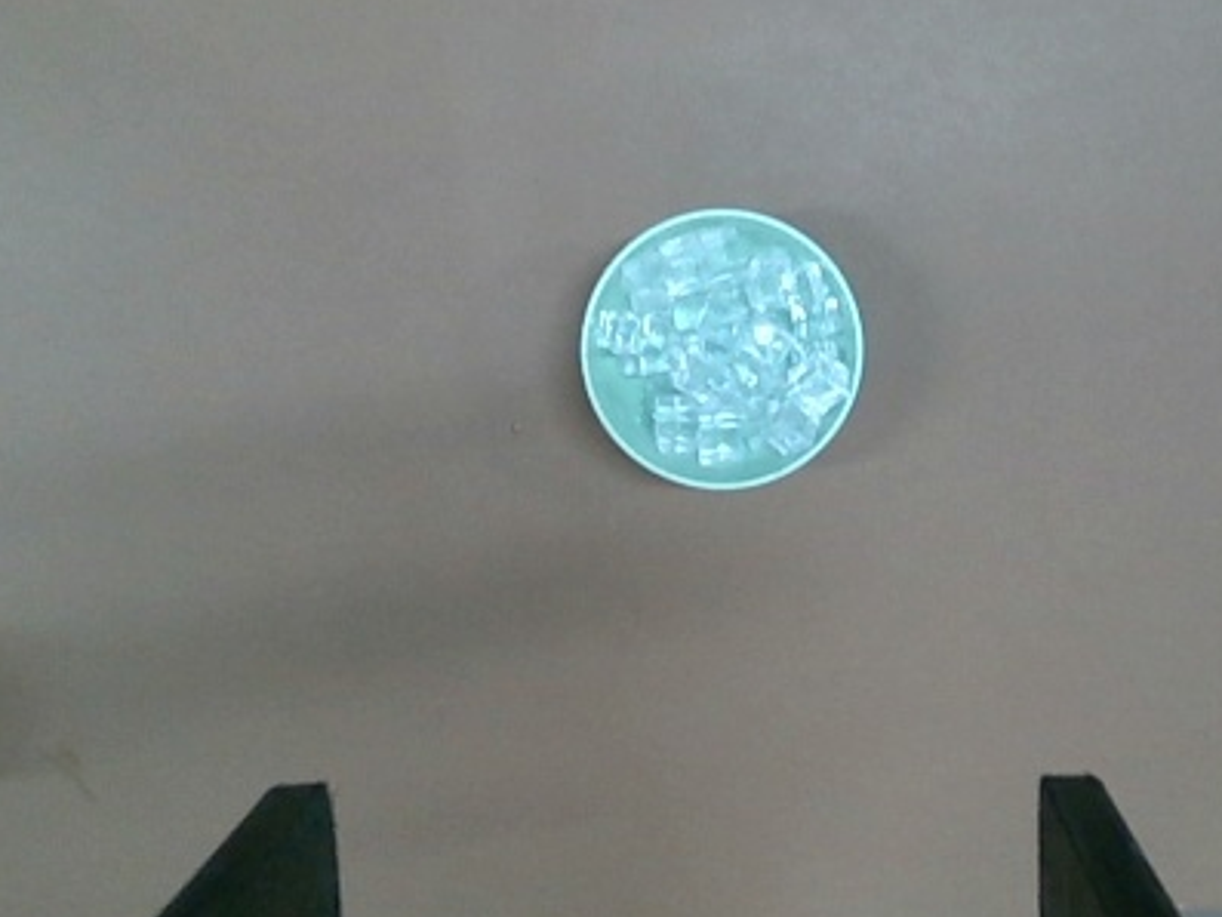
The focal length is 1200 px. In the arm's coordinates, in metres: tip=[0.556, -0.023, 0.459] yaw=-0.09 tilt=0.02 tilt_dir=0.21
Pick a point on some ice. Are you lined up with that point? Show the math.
Ice: pixel (727, 343)
Spot straight below the gripper: (720, 394)
Gap right in the picture ≈ 0.005 m
Gap up in the picture ≈ 0.026 m
Picture right, in the arm's axes = (cos(yaw), sin(yaw)) = (cos(-0.09), sin(-0.09)) = (0.996, -0.090)
Picture up, in the arm's axes = (-sin(yaw), cos(yaw)) = (0.090, 0.996)
Move = gap right * picture right + gap up * picture up = 0.005 * (0.996, -0.090) + 0.026 * (0.090, 0.996) = (0.007, 0.025) m
New position = tip + move = (0.556, -0.023) + (0.007, 0.025) = (0.563, 0.002) m
Distance to move = sqrt(0.007^2 + 0.025^2) = 0.026 m
Lined up (within 0.02 m)? 0.026 >= 0.02, so no
